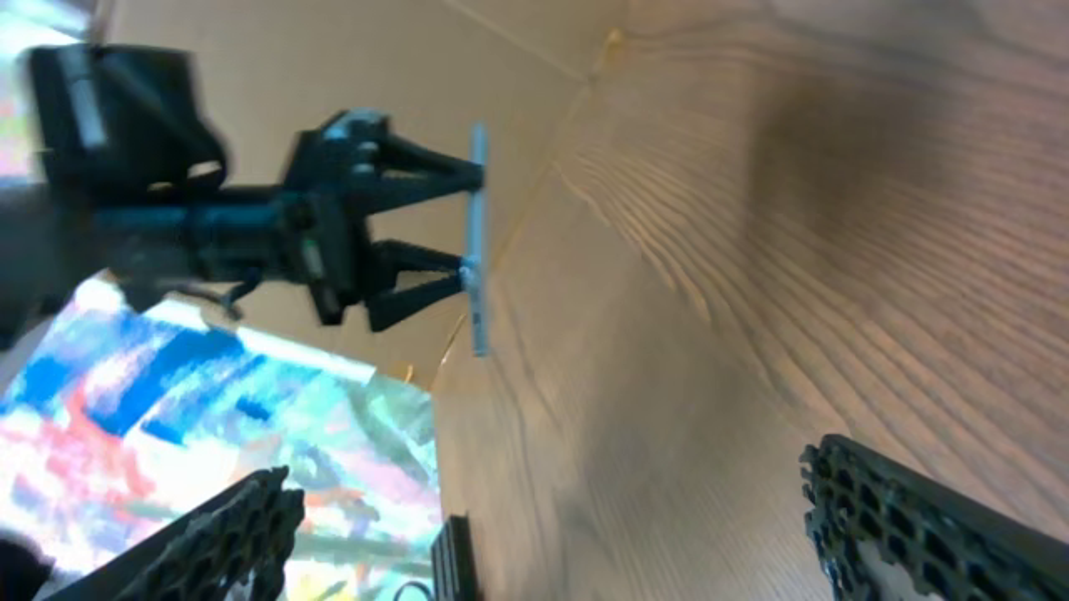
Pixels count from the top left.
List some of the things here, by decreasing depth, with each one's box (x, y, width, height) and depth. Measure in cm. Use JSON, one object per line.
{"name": "colorful painted cloth", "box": [0, 280, 441, 319], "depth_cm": 92.5}
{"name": "black plastic part", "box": [431, 516, 48, 85], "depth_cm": 61.5}

